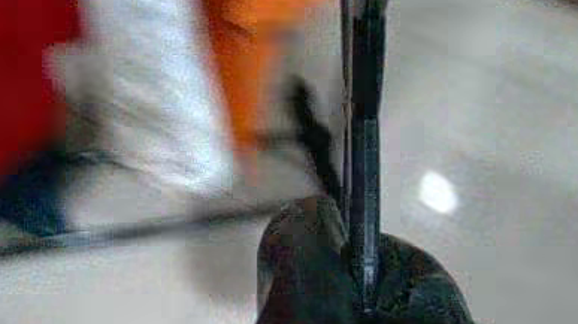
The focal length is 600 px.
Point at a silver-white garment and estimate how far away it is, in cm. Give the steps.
Pixel: (153, 84)
Endpoints: (91, 38), (199, 16)
Size in the image = sqrt((199 - 91)**2 + (38 - 16)**2) = 110 px
Physical size ~ 7.1 cm
Depth = focal length * physical size / size in the image = 600 * 7.1 / 110 = 38.7 cm
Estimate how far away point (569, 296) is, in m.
0.848
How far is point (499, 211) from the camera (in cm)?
91.8
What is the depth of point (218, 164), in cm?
44.3
